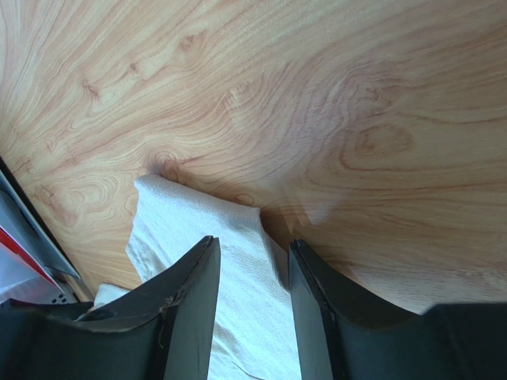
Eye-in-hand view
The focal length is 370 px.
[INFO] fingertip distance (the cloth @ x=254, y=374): 5.6 in
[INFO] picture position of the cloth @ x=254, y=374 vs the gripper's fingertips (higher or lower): lower
